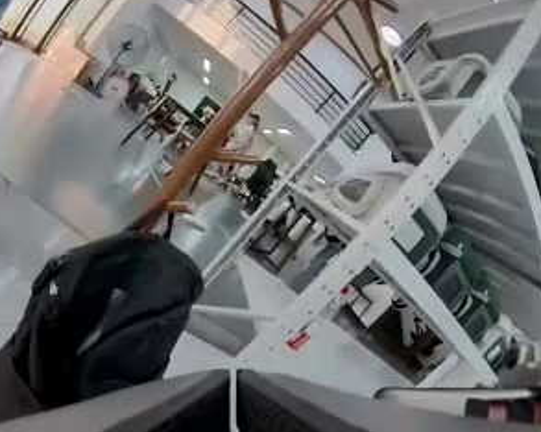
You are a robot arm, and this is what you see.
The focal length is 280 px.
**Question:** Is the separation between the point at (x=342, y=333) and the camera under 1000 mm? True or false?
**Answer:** false

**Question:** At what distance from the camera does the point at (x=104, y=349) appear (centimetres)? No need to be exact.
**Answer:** It's roughly 36 cm from the lens.

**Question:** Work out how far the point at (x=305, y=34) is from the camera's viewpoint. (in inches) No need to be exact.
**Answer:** Somewhere near 16 in.

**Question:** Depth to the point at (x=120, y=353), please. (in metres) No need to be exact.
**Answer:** That's 0.38 m.

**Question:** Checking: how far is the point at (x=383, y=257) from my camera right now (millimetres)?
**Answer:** It's 567 mm away.

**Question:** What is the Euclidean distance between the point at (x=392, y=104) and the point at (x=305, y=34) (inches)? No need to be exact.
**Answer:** Roughly 26 in in a straight line.

